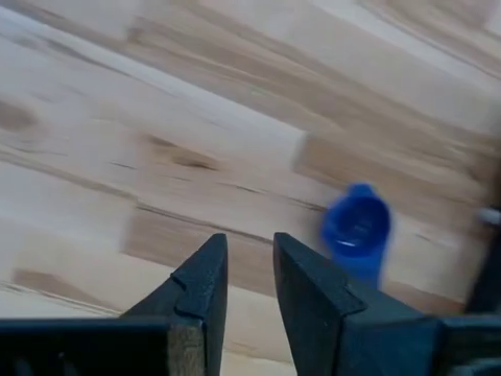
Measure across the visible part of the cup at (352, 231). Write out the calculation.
Physical span ≈ 5.3 cm
Edge pixels: (320, 225), (389, 239)
Span in pixels = √((389 − 320)² + (239 − 225)²) = 70 px
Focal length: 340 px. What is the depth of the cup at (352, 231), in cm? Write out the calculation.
Distance = focal length × physical span ÷ span in pixels = 340 × 5.3 ÷ 70 = 25.7 cm
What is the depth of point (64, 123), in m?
0.230
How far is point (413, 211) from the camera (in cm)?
28.6
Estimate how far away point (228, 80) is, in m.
0.245
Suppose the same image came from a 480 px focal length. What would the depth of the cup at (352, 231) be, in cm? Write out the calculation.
Distance = focal length × physical span ÷ span in pixels = 480 × 5.3 ÷ 70 = 36.3 cm
